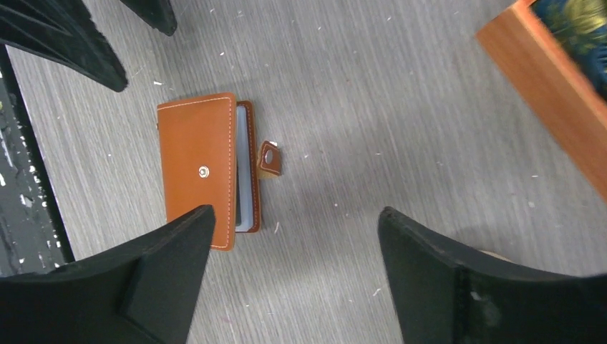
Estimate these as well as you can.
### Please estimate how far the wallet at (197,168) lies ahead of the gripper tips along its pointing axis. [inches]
2.3 inches

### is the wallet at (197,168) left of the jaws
Yes

